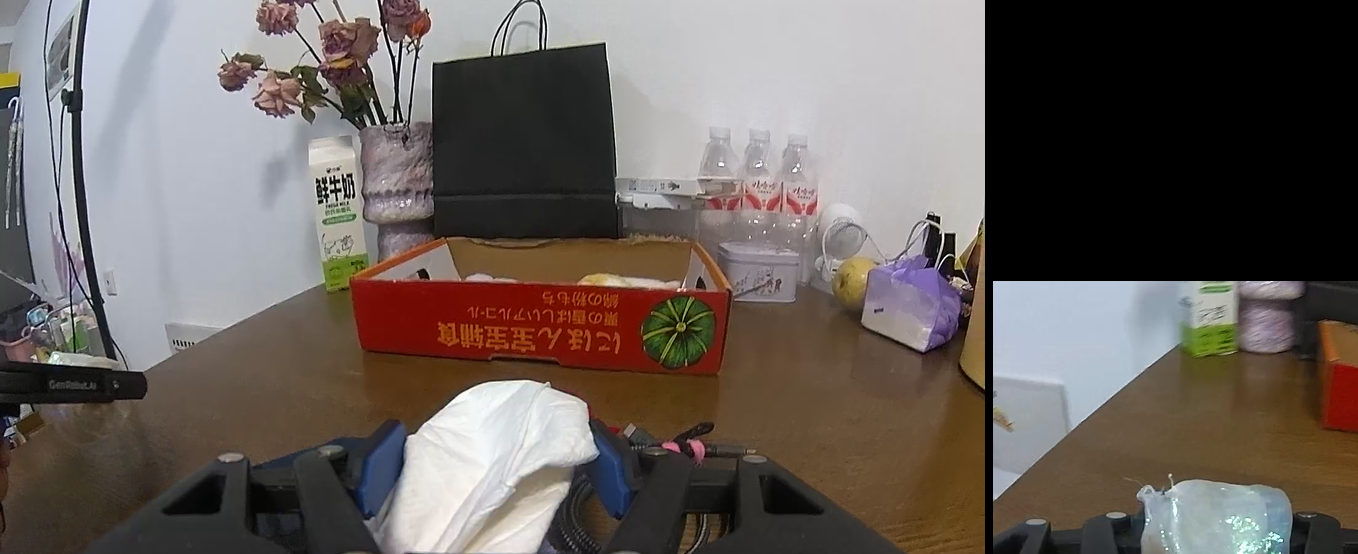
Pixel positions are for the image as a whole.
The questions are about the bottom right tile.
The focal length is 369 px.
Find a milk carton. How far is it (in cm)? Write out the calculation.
Location: (1210, 288)
Edge pixels: (1178, 283), (1236, 283)
Size in the image = 1236 − 1178 = 58 px
Real size ≈ 9.2 cm
Depth = focal length × real size ÷ size in the image = 369 × 9.2 ÷ 58 = 58.5 cm
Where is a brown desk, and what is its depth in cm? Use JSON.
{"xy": [1215, 426], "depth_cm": 36.7}
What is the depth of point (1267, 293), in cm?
55.3
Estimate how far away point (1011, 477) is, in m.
1.08
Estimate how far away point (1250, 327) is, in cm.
60.1
